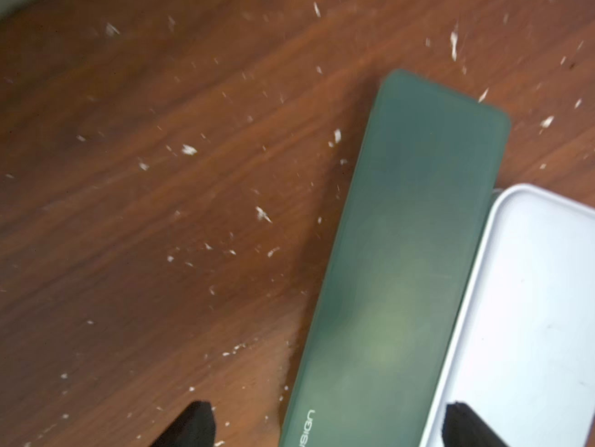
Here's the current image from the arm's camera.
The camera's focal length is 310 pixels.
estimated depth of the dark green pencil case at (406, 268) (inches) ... 6
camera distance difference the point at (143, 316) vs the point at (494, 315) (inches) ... 1
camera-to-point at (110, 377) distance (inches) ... 7
